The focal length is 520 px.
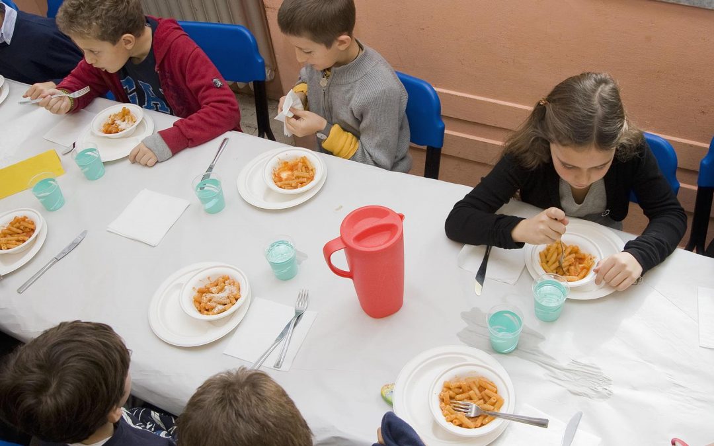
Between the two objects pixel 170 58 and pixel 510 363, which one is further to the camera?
pixel 170 58

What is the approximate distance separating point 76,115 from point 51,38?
0.62 metres

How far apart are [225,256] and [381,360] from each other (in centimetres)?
59

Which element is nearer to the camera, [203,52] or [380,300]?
[380,300]

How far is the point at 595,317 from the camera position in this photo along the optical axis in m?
1.24

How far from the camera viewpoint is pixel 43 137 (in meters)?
2.04

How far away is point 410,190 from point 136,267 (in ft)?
2.82

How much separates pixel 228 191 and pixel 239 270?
1.26ft

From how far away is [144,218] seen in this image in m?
1.66

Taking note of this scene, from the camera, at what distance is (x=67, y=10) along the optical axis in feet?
6.28

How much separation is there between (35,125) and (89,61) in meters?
0.37

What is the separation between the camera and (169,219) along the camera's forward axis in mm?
1650

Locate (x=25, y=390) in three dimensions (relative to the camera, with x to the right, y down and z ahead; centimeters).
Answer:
(-67, 34, 104)

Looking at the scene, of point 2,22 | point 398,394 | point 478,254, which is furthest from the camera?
point 2,22

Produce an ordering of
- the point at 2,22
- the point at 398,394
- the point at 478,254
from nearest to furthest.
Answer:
the point at 398,394 < the point at 478,254 < the point at 2,22

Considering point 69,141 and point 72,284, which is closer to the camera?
point 72,284

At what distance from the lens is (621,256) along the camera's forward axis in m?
1.25

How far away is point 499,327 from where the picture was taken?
4.03 ft

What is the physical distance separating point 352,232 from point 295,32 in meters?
0.94

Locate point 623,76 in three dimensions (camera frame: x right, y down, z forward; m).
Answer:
(1.13, -0.62, 2.18)

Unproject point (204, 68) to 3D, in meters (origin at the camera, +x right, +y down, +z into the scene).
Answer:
(-0.61, -0.61, 2.05)

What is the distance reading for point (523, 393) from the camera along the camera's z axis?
113 cm

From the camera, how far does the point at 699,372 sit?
44.1 inches
